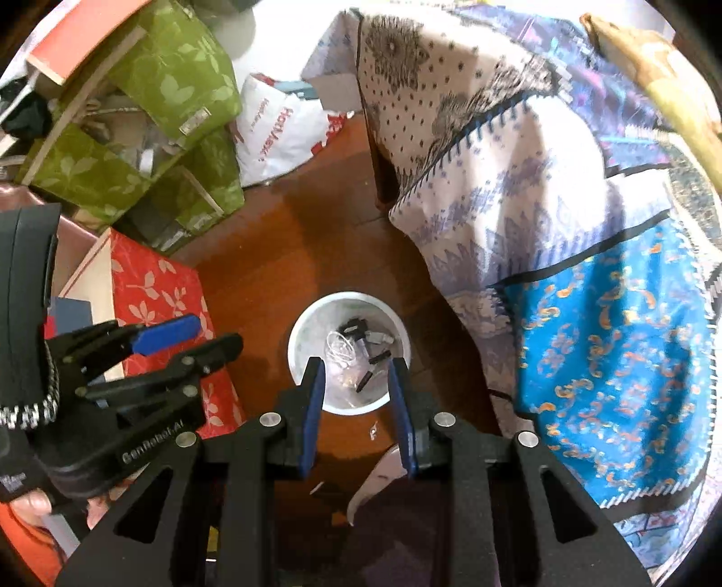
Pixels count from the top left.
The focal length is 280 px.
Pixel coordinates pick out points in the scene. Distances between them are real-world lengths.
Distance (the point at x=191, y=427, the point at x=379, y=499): 417 mm
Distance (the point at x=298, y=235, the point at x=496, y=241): 563 mm
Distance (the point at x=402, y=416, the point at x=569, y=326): 158 mm
